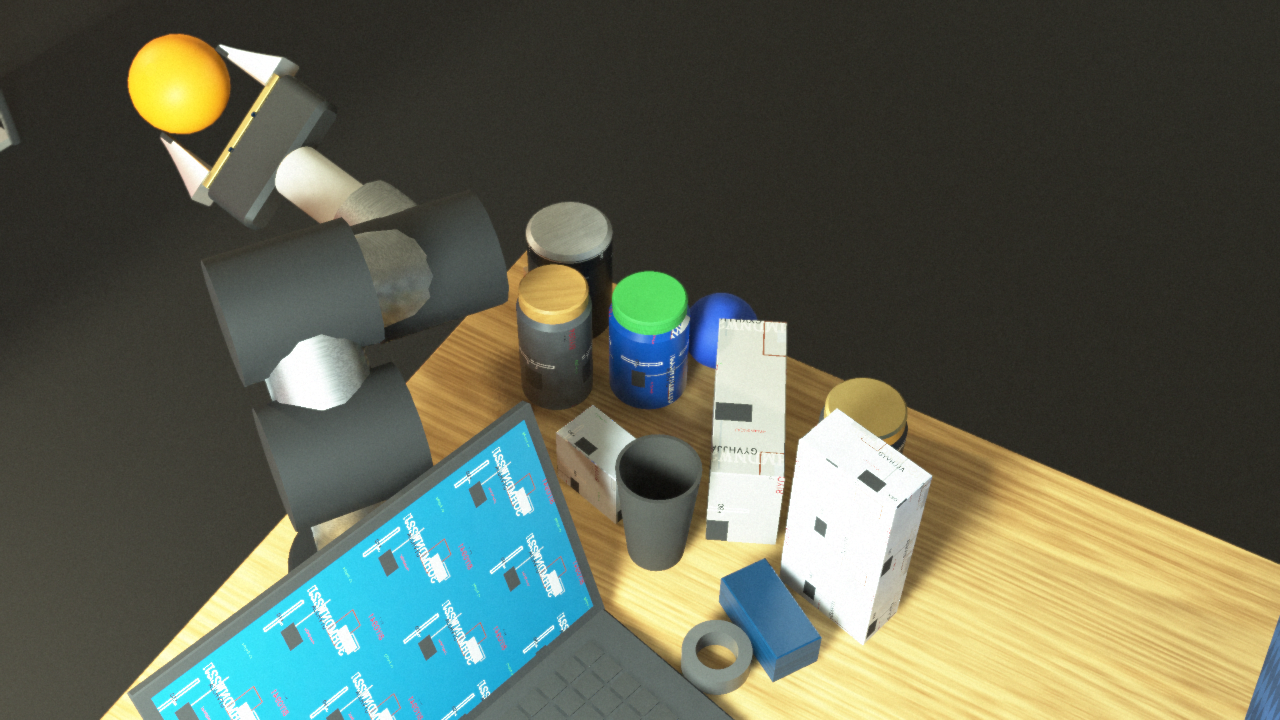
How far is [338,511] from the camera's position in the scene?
1.018 m

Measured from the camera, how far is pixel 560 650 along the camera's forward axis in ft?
3.641

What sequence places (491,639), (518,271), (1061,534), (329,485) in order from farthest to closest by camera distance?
(518,271)
(1061,534)
(491,639)
(329,485)

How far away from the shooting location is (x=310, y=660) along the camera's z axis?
95.9 centimetres

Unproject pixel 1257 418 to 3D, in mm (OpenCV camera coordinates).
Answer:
(949, 90, 2288)

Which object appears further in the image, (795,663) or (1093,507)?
(1093,507)

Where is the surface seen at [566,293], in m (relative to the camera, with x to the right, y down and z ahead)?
(-0.059, -0.054, 1.202)

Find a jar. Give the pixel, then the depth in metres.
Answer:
(555,337), 1.205 metres

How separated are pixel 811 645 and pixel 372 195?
1.546 feet

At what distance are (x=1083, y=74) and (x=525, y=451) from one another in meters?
2.129

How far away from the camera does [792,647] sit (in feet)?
3.566

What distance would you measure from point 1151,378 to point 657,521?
146.6 centimetres

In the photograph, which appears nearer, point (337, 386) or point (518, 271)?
point (337, 386)

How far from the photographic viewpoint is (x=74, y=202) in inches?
101.59

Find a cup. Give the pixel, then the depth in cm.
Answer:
(657,479), 116.2 cm

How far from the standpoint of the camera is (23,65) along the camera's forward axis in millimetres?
2834

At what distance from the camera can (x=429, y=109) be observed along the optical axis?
9.059ft

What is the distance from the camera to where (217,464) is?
2.204 metres

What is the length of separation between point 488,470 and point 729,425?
0.727 feet
